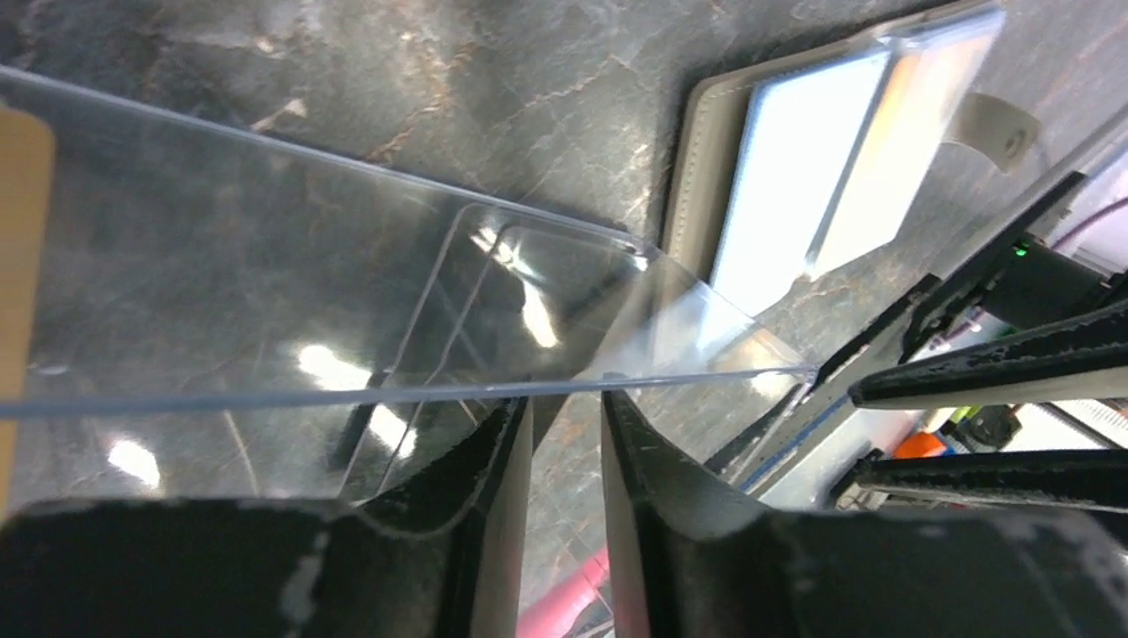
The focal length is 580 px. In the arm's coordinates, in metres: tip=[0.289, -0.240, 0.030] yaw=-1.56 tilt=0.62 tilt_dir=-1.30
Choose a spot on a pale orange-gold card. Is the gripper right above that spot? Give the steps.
Pale orange-gold card: pixel (33, 162)
Going straight down, the gripper lands at: (519, 340)
Offset right in the picture ≈ -0.073 m
Offset up in the picture ≈ 0.078 m
Picture right, in the arm's axes = (cos(yaw), sin(yaw)) = (cos(-1.56), sin(-1.56)) = (0.011, -1.000)
Picture up, in the arm's axes = (-sin(yaw), cos(yaw)) = (1.000, 0.011)
Move = offset right × picture right + offset up × picture up = -0.073 × (0.011, -1.000) + 0.078 × (1.000, 0.011) = (0.077, 0.074) m
New position = tip + move = (0.289, -0.240) + (0.077, 0.074) = (0.366, -0.166) m
Distance to move = √(0.077² + 0.074²) = 0.107 m
Lined up (within 0.02 m)? 0.107 ≥ 0.02, so no
